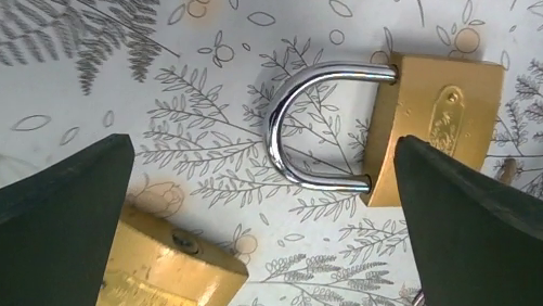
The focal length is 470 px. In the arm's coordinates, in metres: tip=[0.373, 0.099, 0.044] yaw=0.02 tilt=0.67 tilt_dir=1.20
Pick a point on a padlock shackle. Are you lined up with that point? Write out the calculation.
Padlock shackle: at (323, 72)
Going straight down, the gripper lands at: (237, 110)
Error right in the image ≈ 0.034 m
Error up in the image ≈ 0.014 m
Image right, in the arm's axes = (cos(yaw), sin(yaw)) = (cos(0.02), sin(0.02)) = (1.000, 0.020)
Image up, in the arm's axes = (-sin(yaw), cos(yaw)) = (-0.020, 1.000)
Move = error right × image right + error up × image up = 0.034 × (1.000, 0.020) + 0.014 × (-0.020, 1.000) = (0.034, 0.015) m
New position = tip + move = (0.373, 0.099) + (0.034, 0.015) = (0.407, 0.114) m
Distance to move = √(0.034² + 0.015²) = 0.037 m
Lined up (within 0.02 m)? 0.037 ≥ 0.02, so no
